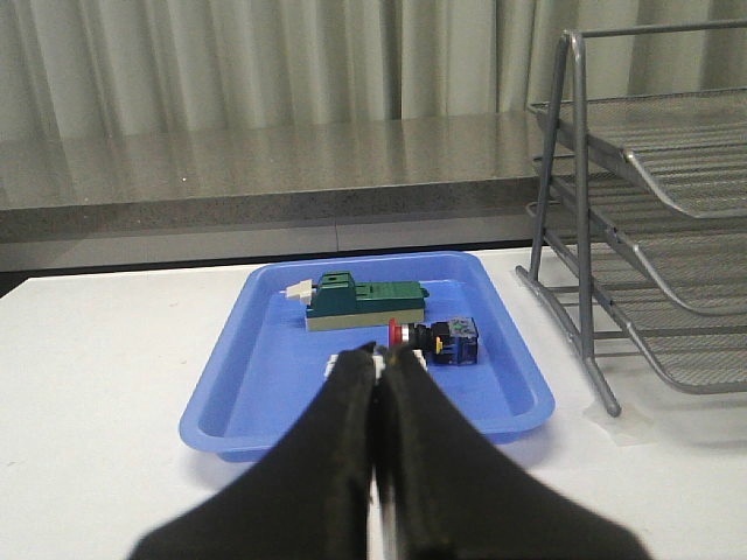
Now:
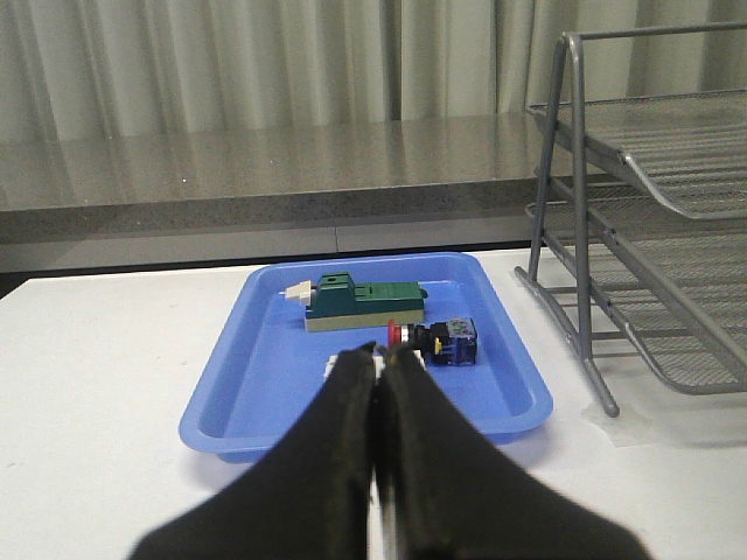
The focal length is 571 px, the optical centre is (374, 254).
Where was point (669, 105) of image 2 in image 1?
[671, 104]
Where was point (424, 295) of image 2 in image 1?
[425, 294]
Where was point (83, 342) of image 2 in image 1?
[83, 341]
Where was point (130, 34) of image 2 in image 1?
[130, 32]
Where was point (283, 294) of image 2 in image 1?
[283, 293]
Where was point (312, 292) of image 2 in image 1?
[312, 291]
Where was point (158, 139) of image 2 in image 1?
[158, 138]
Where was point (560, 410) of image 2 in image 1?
[562, 409]
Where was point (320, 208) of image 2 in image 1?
[321, 207]
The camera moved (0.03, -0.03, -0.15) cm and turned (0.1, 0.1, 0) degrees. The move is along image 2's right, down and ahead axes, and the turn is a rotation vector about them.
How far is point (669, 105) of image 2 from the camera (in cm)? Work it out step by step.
Match in image 1: (671, 104)
Lens distortion: small
Without the rotation = (671, 104) rotated by (-0.1, -0.1, 0) degrees = (670, 105)
Disparity in x = 670 - 669 = 1 px, too small to triangulate
Depth: about 65.9 cm
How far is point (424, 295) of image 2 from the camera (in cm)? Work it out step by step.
Match in image 1: (425, 294)
Lens distortion: small
Without the rotation = (425, 294) rotated by (-0.1, -0.1, 0) degrees = (424, 295)
Disparity in x = 424 - 424 = 0 px, too small to triangulate
Depth: about 58.9 cm
